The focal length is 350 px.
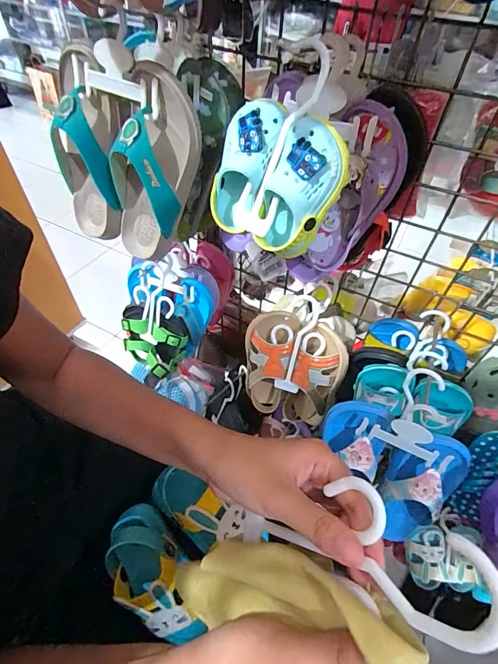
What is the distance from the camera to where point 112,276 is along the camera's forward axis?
1.654 m

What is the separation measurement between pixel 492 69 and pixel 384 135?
0.159 meters

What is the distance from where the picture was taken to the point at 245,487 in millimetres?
222

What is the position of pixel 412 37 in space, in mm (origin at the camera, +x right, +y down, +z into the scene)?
(169, -303, 358)

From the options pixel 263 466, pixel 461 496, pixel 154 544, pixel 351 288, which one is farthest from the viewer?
pixel 351 288

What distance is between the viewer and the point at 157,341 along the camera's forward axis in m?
0.647

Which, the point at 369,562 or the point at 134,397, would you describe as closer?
the point at 369,562

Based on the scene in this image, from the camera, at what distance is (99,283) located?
5.424ft

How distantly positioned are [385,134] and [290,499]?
13.30 inches

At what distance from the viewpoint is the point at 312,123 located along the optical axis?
29.0cm

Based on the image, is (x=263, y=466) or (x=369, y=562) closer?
(x=369, y=562)

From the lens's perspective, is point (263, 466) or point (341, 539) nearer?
point (341, 539)

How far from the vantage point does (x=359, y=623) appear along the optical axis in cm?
17.3

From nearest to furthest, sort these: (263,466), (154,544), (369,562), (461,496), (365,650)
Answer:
(365,650)
(369,562)
(263,466)
(154,544)
(461,496)

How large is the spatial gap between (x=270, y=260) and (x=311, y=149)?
0.204 metres

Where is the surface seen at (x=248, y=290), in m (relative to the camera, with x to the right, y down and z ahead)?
(-0.001, -0.088, 0.741)

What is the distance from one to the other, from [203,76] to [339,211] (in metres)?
0.218

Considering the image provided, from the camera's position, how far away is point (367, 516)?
7.98 inches

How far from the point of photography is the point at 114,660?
0.239m

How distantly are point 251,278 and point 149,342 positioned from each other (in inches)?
9.47

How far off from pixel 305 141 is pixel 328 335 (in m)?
0.302

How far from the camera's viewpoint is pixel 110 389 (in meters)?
0.305

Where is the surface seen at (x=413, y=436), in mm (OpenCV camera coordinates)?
(205, 130, 433)
